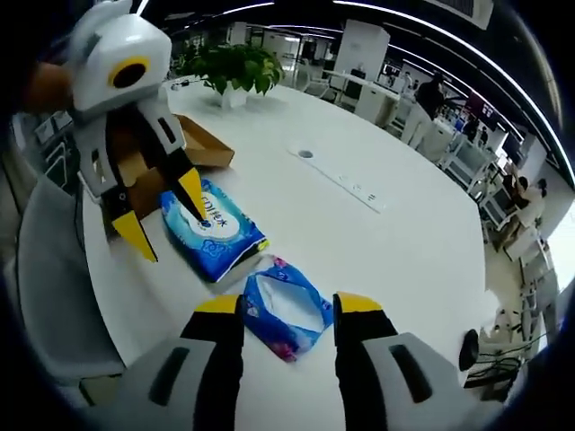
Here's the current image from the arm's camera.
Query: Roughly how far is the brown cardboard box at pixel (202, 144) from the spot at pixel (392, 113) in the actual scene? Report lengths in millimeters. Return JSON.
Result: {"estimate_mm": 3231}
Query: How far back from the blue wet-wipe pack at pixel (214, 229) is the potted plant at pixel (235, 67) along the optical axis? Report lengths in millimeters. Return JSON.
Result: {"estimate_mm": 263}
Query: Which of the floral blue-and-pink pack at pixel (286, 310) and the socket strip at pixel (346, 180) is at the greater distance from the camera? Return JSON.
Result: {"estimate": "socket strip"}
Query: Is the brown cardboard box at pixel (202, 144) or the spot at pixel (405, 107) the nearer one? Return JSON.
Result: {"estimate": "brown cardboard box at pixel (202, 144)"}
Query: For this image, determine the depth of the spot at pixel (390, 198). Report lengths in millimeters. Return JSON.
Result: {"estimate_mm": 448}
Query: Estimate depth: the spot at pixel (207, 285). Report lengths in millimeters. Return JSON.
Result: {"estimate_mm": 248}
